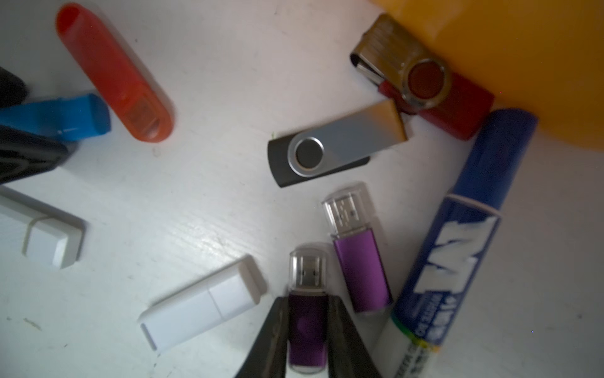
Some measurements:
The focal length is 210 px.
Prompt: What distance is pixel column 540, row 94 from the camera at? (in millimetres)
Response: 71 millimetres

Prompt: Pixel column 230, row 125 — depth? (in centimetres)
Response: 9.4 centimetres

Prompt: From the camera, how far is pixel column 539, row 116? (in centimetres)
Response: 7.7 centimetres

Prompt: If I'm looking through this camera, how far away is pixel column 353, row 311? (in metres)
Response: 0.094 metres

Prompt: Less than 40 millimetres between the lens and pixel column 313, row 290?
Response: no

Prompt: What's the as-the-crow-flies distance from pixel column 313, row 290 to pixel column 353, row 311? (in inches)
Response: 0.9 inches

